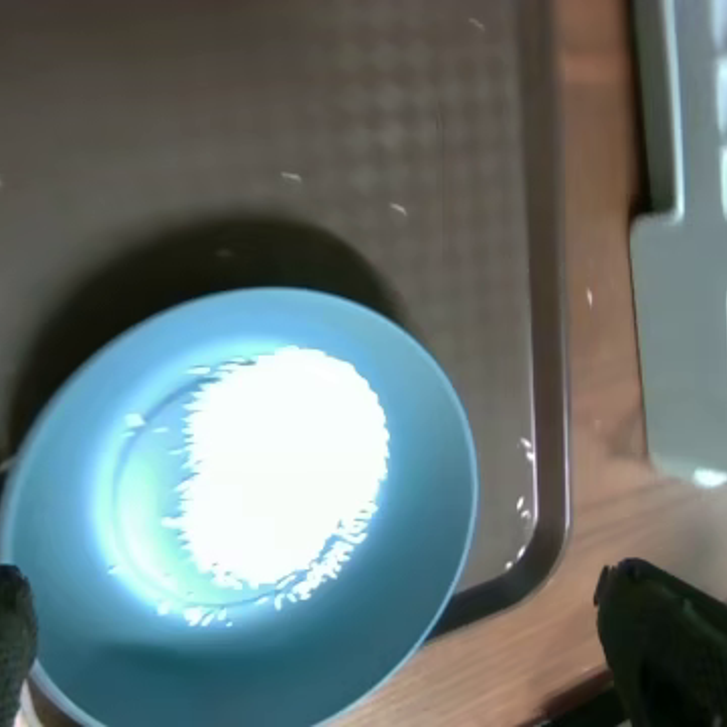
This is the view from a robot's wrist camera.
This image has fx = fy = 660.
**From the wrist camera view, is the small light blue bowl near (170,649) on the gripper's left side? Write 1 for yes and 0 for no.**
1

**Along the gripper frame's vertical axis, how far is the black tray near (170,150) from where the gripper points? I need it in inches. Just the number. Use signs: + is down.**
-1.3

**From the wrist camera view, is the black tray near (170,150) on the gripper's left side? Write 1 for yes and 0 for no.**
1

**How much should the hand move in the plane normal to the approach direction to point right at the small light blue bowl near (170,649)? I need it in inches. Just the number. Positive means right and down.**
[-2.5, 7.0]

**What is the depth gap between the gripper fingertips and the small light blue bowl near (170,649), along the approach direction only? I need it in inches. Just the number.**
5.6

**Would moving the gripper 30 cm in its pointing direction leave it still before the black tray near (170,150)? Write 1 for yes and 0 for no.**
0

